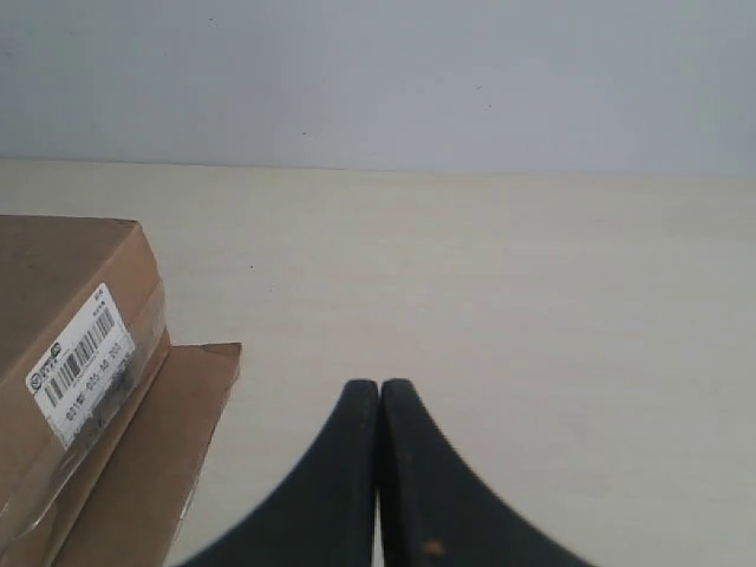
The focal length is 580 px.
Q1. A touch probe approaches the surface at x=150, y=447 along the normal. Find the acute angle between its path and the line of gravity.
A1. 2 degrees

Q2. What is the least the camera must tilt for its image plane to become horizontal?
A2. 56 degrees

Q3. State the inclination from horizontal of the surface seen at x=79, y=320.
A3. 80 degrees

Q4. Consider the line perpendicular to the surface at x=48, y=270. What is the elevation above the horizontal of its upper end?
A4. 89 degrees

